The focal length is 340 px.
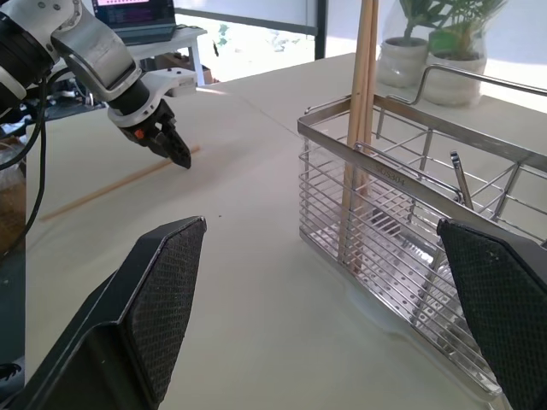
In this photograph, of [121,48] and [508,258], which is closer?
[508,258]

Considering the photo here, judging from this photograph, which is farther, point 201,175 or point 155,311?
point 201,175

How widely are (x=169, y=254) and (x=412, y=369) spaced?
0.237 meters

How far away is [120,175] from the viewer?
46.6cm

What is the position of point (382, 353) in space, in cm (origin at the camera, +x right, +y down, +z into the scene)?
(8.6, 11.3, 25.5)

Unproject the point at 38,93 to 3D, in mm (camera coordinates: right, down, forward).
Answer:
(-242, -117, 350)

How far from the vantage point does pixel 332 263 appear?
0.326m

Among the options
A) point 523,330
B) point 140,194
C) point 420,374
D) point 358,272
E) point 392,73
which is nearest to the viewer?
point 523,330

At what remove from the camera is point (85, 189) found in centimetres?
44.3

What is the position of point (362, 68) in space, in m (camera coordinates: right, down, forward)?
(0.080, -0.116, 0.286)

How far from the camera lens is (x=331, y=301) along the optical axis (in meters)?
0.293

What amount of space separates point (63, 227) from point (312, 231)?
0.933ft

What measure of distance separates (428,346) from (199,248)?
235 mm

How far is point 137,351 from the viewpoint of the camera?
61 millimetres

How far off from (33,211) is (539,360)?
0.473 m

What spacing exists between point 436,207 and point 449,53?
1.838ft

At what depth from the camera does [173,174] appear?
0.463 metres

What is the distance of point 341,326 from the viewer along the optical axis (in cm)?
27.3

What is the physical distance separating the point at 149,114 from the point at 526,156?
366mm

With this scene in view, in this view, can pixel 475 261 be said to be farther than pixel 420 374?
No

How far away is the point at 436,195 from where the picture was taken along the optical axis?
183 millimetres

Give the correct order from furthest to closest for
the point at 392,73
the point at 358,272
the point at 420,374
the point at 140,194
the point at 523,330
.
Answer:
the point at 392,73
the point at 140,194
the point at 358,272
the point at 420,374
the point at 523,330

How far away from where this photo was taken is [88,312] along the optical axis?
2.33 inches
